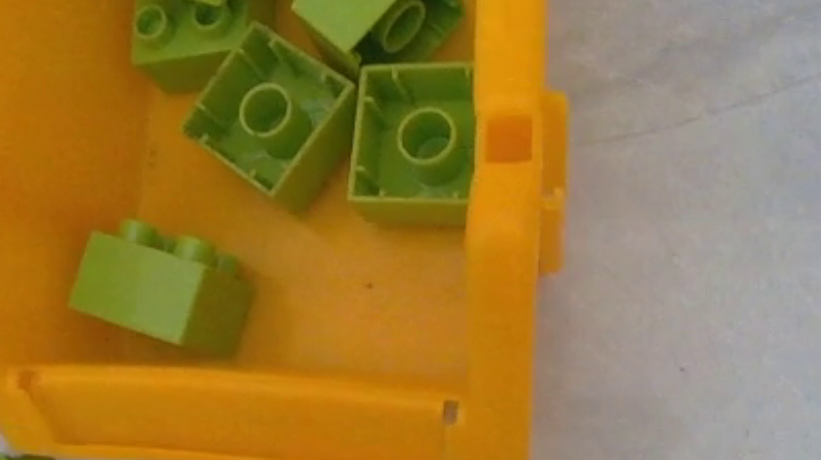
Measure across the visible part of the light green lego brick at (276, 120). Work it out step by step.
True size ~ 3.1 cm
Edges: (239, 173), (318, 62)
Apparent size = sqrt((318 - 239)**2 + (173 - 62)**2) = 136 px
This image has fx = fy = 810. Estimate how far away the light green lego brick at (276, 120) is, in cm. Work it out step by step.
Distance = focal length * true size / apparent size = 810 * 3.1 / 136 = 18.5 cm
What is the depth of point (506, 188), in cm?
11.6
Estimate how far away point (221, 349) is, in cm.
20.0
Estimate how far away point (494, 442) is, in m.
0.146
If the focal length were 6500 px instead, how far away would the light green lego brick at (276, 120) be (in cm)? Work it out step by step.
Distance = focal length * true size / apparent size = 6500 * 3.1 / 136 = 148.2 cm
